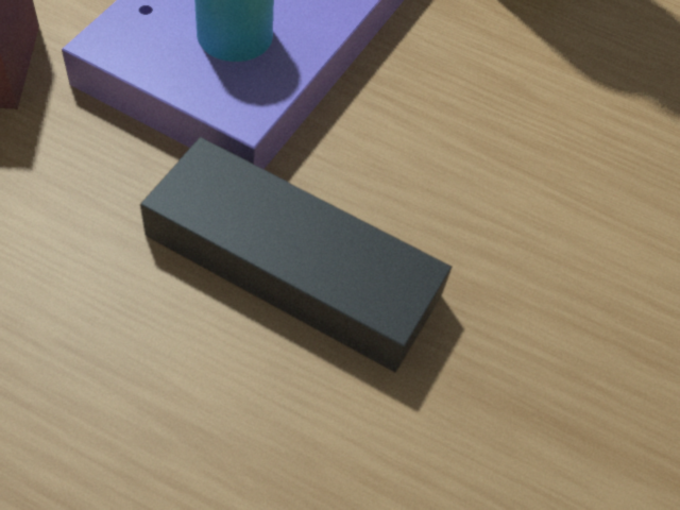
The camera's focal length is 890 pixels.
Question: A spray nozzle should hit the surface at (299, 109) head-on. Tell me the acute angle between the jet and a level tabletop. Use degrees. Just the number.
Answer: 0

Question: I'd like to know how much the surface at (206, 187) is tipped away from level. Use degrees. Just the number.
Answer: 0

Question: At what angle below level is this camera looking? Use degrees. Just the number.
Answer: 56

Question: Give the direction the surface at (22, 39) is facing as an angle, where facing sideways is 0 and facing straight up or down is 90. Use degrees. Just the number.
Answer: 0

